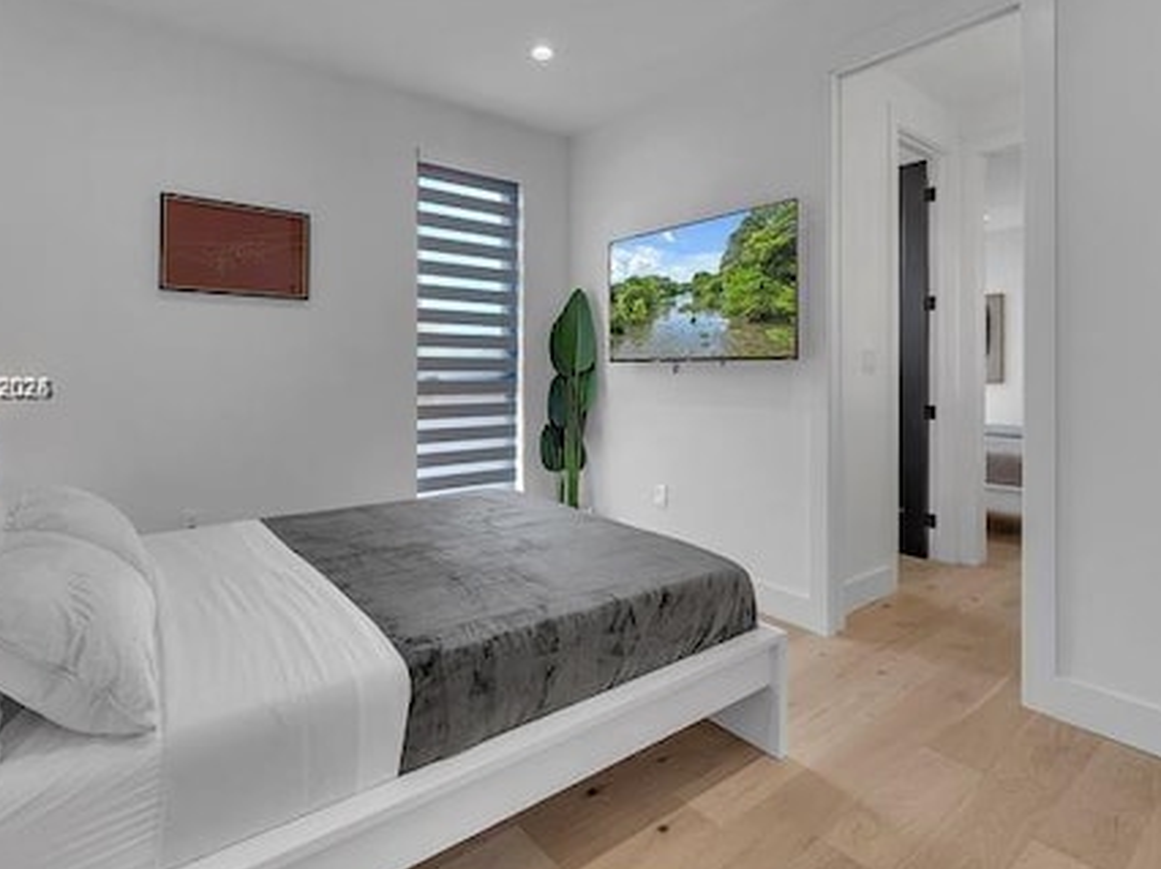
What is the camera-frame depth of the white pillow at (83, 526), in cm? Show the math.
Edge pixels: (7, 518), (153, 575)
Physical size across the line of sight ≈ 40.7 cm
Apparent size = √((153 − 7)² + (575 − 518)²) = 157 px
Focal length ≈ 630 px
Depth = focal length × physical size / apparent size = 630 × 40.7 / 157 = 163.3 cm
